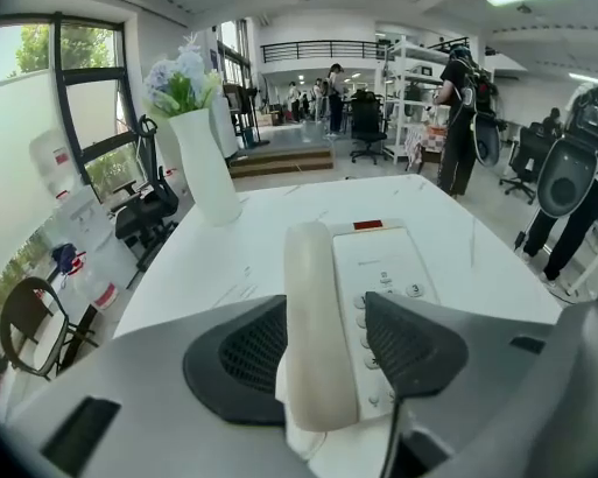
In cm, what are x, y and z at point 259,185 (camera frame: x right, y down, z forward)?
(-55.9, -72.0, 235.9)

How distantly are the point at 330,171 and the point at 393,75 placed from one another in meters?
1.937

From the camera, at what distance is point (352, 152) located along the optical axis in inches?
115.22

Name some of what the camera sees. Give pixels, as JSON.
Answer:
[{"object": "red window", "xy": [366, 225]}]

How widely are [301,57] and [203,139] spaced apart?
18.891 ft

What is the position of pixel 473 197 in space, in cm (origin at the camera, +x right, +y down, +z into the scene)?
(215.4, -45.2, 150.3)

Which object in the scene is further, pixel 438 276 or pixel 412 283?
pixel 438 276

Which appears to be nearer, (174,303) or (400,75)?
(174,303)

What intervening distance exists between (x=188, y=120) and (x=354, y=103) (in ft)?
10.270

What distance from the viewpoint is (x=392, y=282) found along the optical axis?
0.572ft

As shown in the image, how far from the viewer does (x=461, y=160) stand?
1192 mm

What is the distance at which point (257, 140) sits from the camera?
11.703ft

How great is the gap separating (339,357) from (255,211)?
0.357 meters

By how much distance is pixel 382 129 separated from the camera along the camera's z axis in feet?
8.061

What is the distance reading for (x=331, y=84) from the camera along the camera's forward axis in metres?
2.848

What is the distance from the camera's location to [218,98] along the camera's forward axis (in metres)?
2.275

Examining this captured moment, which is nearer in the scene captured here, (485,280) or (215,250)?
(485,280)

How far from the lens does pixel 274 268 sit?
0.936 feet
